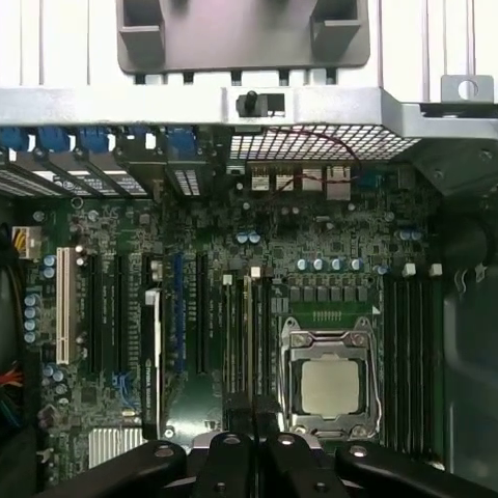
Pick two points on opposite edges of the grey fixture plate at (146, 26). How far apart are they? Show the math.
Real span ≈ 20.2 cm
Edge pixels: (118, 36), (368, 36)
Apparent span = 368 - 118 = 250 px
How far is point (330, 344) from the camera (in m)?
0.311
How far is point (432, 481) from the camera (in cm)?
8.8
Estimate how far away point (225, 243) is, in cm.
31.7
